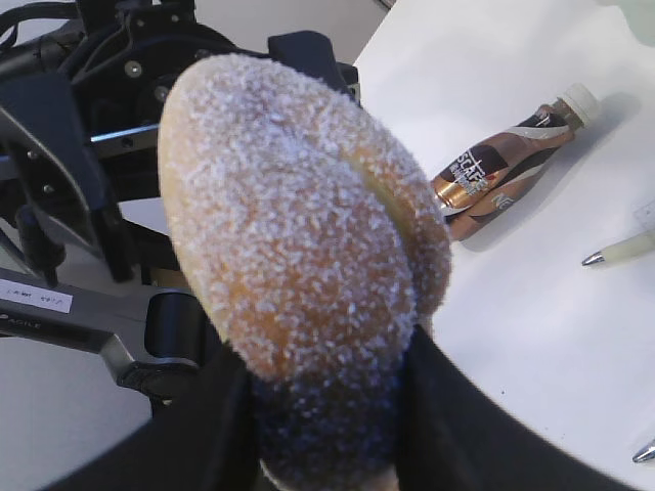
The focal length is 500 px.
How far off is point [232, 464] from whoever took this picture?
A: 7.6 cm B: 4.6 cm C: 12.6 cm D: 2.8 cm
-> A
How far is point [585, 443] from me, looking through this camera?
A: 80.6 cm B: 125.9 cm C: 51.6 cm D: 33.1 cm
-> D
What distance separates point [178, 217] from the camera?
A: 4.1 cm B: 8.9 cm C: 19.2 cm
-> B
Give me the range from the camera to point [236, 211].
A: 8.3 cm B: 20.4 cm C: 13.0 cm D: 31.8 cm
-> A
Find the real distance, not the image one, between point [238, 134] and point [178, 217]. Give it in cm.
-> 1.8 cm.
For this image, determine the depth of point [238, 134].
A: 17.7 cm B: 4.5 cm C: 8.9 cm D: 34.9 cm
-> C
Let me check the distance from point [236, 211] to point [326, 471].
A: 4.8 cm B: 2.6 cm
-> A
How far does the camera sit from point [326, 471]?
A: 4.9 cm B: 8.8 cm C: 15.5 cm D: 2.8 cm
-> B
